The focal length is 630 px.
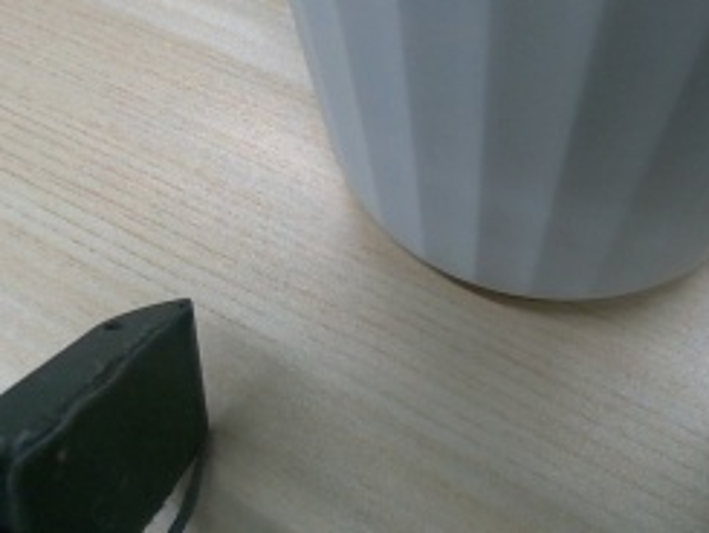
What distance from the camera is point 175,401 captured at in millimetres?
80

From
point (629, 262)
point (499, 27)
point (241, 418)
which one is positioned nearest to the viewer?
point (499, 27)

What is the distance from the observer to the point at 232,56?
0.467ft

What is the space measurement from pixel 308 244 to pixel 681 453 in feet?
0.237

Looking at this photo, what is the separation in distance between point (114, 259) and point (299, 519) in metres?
0.059

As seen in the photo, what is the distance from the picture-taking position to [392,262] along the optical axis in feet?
0.372

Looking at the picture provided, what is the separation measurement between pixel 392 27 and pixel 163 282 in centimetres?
7.2

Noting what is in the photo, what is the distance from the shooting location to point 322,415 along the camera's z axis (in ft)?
0.335

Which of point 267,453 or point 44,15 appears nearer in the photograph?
point 267,453

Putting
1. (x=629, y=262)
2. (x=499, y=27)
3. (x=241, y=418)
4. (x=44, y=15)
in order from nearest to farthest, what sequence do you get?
(x=499, y=27)
(x=629, y=262)
(x=241, y=418)
(x=44, y=15)

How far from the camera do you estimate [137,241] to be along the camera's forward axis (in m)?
0.123

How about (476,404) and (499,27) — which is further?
(476,404)

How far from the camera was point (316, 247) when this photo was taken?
0.383ft

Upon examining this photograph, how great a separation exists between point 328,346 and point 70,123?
0.075 metres

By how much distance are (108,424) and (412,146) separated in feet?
0.149

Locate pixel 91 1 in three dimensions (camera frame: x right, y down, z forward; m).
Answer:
(-0.060, -0.061, 0.156)

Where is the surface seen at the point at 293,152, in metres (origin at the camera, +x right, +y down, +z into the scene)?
(-0.011, -0.023, 0.128)

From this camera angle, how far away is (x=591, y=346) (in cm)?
10.0

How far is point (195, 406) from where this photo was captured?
8.5 cm

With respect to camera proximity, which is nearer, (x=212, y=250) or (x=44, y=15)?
(x=212, y=250)

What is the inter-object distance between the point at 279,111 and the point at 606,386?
0.275ft

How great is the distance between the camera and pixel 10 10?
158 mm

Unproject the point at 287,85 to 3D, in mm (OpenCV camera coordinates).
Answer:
(-13, -38, 136)
